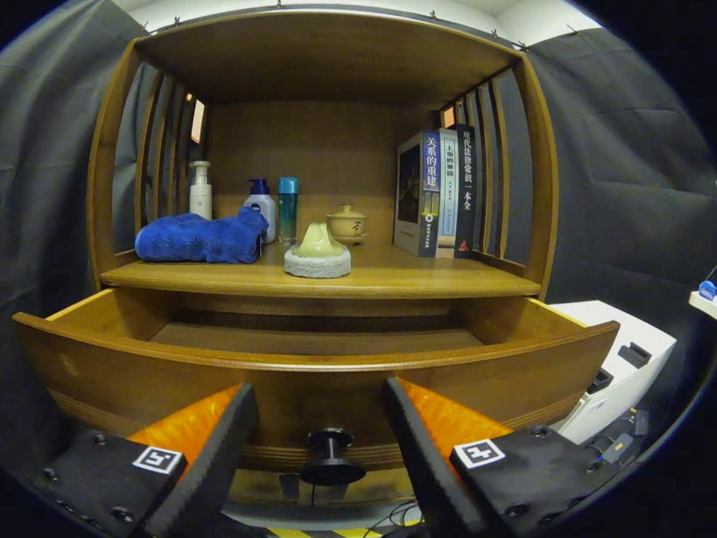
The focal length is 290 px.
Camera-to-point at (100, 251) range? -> About 22.8 cm.
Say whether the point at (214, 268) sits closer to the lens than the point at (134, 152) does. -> yes
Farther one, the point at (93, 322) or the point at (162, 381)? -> The point at (93, 322), it's more distant.
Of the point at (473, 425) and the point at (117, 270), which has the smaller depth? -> Looks like the point at (473, 425).
